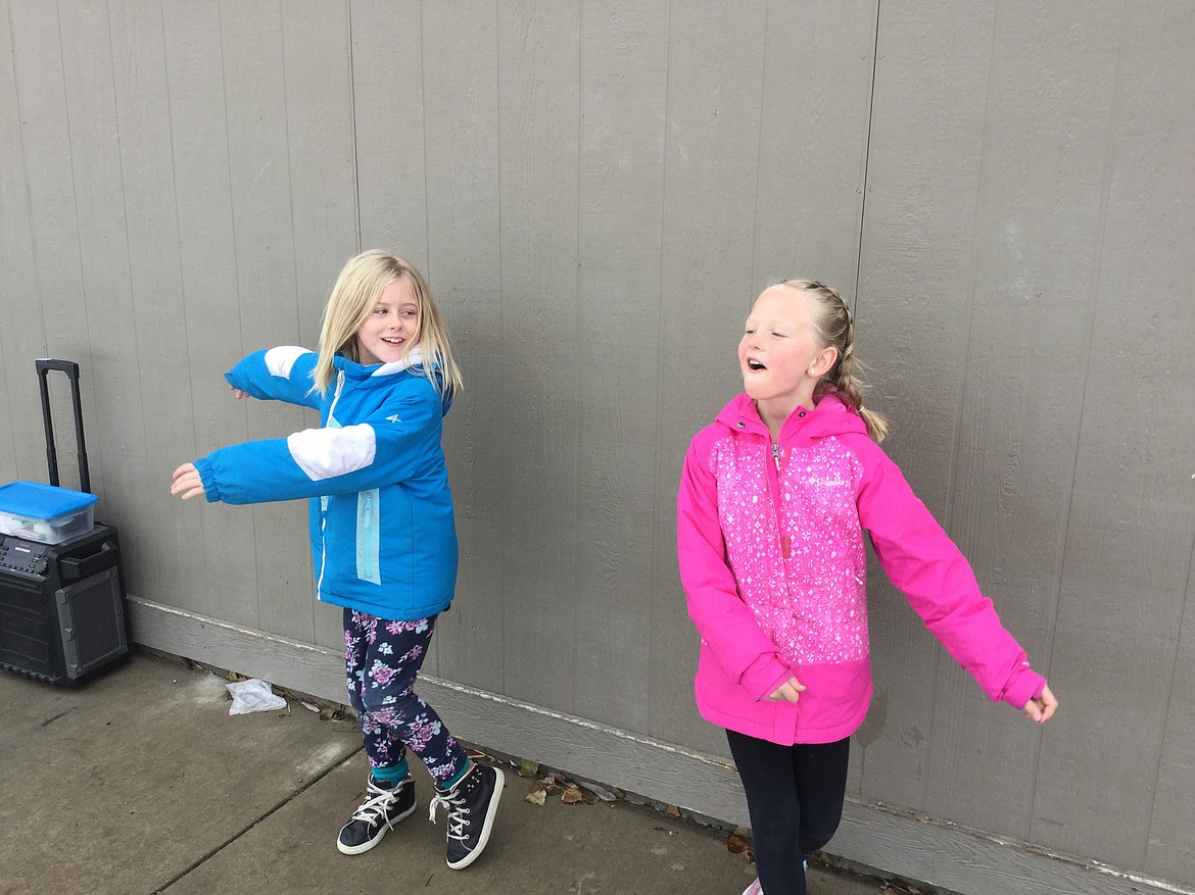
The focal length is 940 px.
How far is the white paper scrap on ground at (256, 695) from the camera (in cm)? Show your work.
Edge pixels: (228, 711), (287, 704)
Physical size ≈ 23.5 cm
Size in pixels = √((287 - 228)² + (711 - 704)²) = 59 px
Distance from the camera = focal length · physical size / size in pixels = 940 · 23.5 / 59 = 374.4 cm
